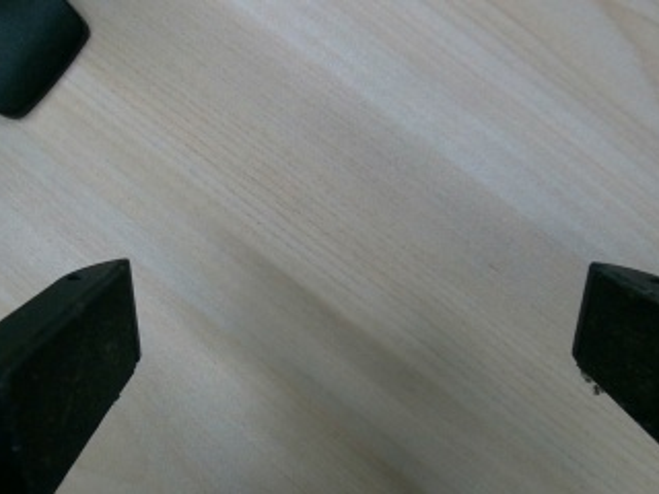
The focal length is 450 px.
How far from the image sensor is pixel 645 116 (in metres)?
0.14

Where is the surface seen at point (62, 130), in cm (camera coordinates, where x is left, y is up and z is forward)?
(8.4, 3.7, 13.7)

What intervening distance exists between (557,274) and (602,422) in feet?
0.14

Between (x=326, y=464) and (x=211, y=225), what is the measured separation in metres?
0.08

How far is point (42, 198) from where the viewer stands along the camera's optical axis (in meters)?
0.14

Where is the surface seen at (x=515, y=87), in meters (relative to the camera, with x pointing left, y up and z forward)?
(-0.056, 0.048, 0.137)

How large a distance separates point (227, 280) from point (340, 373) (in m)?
0.04

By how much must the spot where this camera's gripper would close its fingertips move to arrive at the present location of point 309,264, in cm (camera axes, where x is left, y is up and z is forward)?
(1.1, 0.1, 2.0)

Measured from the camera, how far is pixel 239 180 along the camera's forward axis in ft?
0.44

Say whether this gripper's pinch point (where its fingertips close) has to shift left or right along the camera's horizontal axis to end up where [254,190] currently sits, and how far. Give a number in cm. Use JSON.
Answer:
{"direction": "left", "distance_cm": 2.8}

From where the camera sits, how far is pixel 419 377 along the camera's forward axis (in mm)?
130

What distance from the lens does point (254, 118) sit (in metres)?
0.14

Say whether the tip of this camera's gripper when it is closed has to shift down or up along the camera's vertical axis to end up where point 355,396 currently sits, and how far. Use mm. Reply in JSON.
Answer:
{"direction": "down", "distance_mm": 37}

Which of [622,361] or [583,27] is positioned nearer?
[622,361]

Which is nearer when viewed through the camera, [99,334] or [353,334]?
[99,334]

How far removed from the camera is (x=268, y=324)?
0.431ft

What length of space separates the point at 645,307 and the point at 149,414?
124mm

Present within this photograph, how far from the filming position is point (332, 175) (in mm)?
135

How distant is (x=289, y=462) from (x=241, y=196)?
3.10 inches

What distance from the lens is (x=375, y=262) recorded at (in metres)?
0.13

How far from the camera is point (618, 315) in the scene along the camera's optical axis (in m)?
0.08

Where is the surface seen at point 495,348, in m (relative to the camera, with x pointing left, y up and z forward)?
(-0.048, -0.029, 0.130)

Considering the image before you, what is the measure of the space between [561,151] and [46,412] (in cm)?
14.1

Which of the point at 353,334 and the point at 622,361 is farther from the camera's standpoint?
the point at 353,334

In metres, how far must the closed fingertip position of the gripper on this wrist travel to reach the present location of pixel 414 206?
0.04
